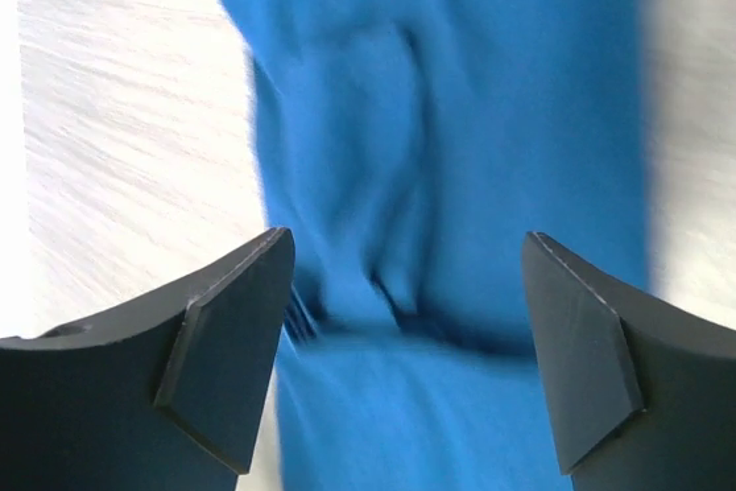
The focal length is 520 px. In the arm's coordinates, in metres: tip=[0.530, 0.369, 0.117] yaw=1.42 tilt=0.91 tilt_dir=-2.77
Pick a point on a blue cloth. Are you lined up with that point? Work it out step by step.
Blue cloth: at (442, 33)
Going straight down, the gripper lands at: (512, 203)
Error right in the image ≈ -0.033 m
Error up in the image ≈ 0.071 m
Image right, in the arm's axes = (cos(yaw), sin(yaw)) = (cos(1.42), sin(1.42)) = (0.150, 0.989)
Image up, in the arm's axes = (-sin(yaw), cos(yaw)) = (-0.989, 0.150)
Move = error right · image right + error up · image up = -0.033 · (0.150, 0.989) + 0.071 · (-0.989, 0.150) = (-0.075, -0.022) m
Target = tip + move = (0.530, 0.369) + (-0.075, -0.022) = (0.455, 0.347) m
Distance to move = √((-0.075)² + (-0.022)²) = 0.078 m
Lined up (within 0.02 m)? 0.078 ≥ 0.02, so no
